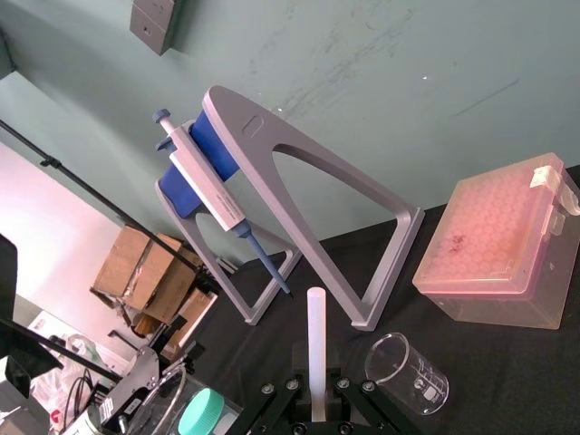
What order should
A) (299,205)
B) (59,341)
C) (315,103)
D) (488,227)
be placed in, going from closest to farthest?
(488,227) → (315,103) → (299,205) → (59,341)

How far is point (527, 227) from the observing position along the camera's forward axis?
0.225 meters

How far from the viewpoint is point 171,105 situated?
1.034 meters

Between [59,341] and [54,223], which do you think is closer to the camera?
[59,341]

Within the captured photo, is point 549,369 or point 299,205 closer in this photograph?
point 549,369

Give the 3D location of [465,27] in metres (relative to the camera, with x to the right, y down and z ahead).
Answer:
(0.247, -0.282, 0.509)

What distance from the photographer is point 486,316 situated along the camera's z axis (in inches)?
10.10

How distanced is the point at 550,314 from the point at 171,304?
1.853 meters

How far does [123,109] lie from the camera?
3.913 ft

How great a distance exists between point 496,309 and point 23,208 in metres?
2.785

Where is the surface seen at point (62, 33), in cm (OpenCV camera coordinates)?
(-67.1, -55.1, 102.8)

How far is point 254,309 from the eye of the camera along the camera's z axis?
602 mm

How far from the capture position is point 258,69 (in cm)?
76.3

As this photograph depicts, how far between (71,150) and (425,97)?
1791 millimetres

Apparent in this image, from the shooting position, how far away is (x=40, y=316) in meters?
2.269

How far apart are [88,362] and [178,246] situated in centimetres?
78.2

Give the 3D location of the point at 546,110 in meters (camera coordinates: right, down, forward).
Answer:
(0.387, -0.173, 0.539)

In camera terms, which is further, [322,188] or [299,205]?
[299,205]

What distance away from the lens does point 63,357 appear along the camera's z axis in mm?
1304

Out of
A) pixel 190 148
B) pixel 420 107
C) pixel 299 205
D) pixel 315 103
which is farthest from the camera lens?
pixel 299 205

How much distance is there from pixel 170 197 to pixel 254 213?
749 mm

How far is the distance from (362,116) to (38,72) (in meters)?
1.273

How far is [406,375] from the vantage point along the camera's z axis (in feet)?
0.771
